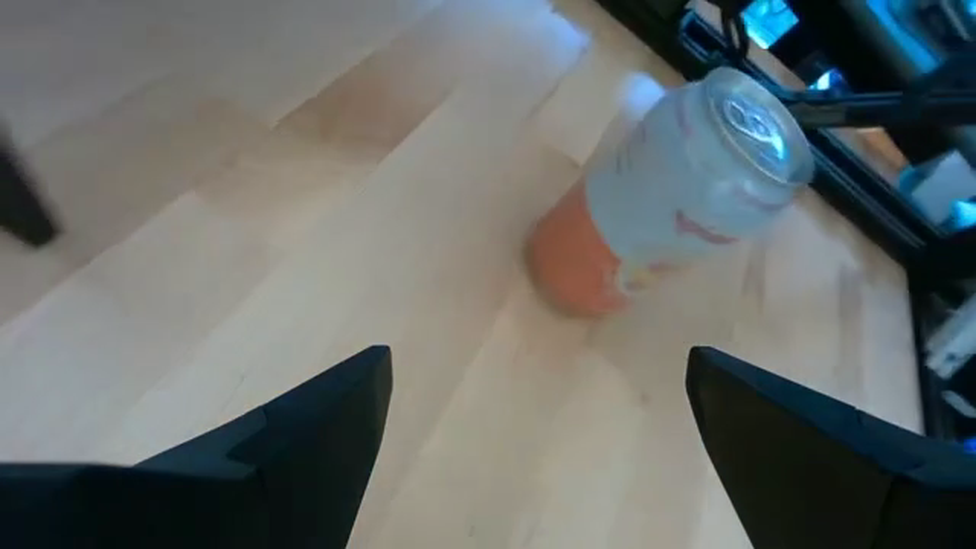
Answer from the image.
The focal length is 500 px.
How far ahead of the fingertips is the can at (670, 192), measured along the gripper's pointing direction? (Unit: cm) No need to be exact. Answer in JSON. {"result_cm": 9}
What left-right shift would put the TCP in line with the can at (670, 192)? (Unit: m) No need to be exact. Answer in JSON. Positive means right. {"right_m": 0.06}
